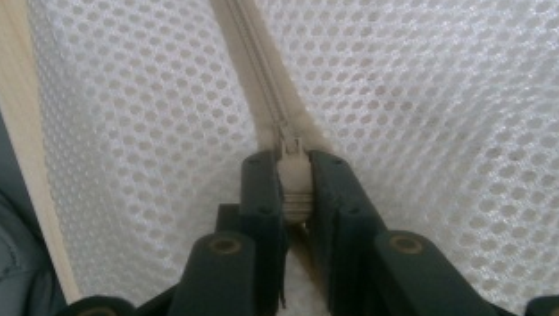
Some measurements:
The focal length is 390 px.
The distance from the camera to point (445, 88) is 11 cm.
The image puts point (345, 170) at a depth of 9 cm.
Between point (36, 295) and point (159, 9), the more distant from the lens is point (36, 295).
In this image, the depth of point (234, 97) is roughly 10 cm.
